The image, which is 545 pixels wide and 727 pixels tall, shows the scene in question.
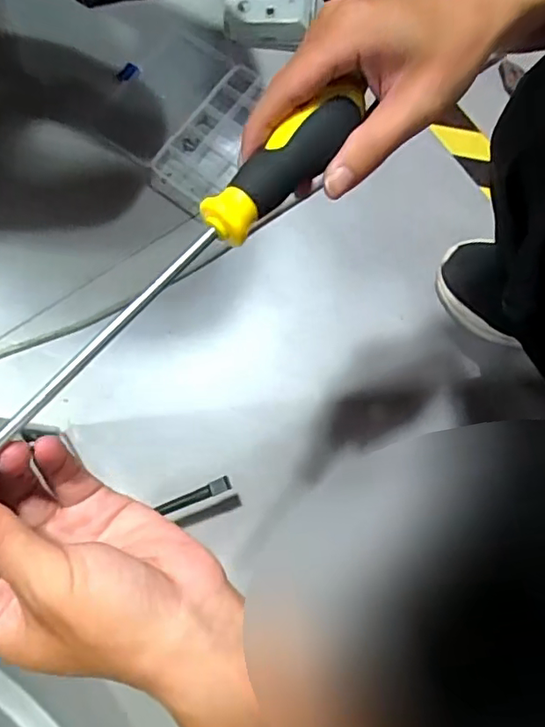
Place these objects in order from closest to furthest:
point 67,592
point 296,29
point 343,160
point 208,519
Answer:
point 67,592, point 343,160, point 208,519, point 296,29

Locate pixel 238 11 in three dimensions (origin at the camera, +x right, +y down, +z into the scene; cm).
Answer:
(-4.0, -41.8, 63.7)

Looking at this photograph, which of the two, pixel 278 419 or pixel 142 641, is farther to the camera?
pixel 278 419

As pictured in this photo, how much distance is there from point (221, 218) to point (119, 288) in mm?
404

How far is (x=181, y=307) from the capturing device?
62.3cm

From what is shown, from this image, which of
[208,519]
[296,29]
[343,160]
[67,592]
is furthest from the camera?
[296,29]

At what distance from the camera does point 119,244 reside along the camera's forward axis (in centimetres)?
63.4

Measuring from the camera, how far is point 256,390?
0.618 metres

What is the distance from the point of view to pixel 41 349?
1.981 feet

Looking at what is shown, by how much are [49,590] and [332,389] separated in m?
0.439

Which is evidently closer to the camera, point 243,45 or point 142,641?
point 142,641

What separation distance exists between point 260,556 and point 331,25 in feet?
1.563

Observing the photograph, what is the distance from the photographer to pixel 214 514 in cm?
58.1

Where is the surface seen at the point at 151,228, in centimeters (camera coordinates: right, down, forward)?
(-14.1, -15.8, 63.9)

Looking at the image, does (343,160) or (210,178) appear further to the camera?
(210,178)

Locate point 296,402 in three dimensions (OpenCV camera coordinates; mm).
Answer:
(26, 42, 615)

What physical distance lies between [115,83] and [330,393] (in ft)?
1.479

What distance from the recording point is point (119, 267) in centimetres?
63.0

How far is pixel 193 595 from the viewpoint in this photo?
23.4 centimetres

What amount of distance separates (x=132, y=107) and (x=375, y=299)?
38.5 cm

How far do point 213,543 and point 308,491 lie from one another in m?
0.109

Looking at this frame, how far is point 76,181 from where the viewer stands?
640mm

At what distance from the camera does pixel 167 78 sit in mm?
666
